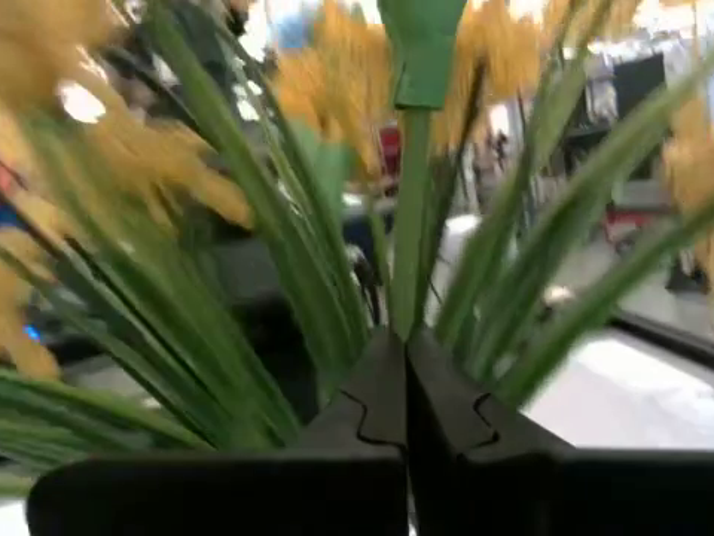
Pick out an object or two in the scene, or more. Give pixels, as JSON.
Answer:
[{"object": "green stem", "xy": [412, 224]}]

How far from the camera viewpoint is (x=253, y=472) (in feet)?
0.111

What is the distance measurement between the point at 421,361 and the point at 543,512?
0.152 feet

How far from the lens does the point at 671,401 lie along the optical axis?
39.6 cm

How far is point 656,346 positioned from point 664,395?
105 mm

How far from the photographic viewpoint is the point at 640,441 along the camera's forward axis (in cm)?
35.4

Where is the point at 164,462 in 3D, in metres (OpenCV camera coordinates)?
(-0.014, 0.014, 0.034)

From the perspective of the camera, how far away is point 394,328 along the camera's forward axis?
0.110 m

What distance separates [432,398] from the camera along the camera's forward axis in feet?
0.239

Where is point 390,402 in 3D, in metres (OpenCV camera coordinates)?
(0.005, 0.020, 0.070)

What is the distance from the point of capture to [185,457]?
0.114 ft

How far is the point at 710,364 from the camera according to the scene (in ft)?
1.406

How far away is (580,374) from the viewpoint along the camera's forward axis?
471 mm
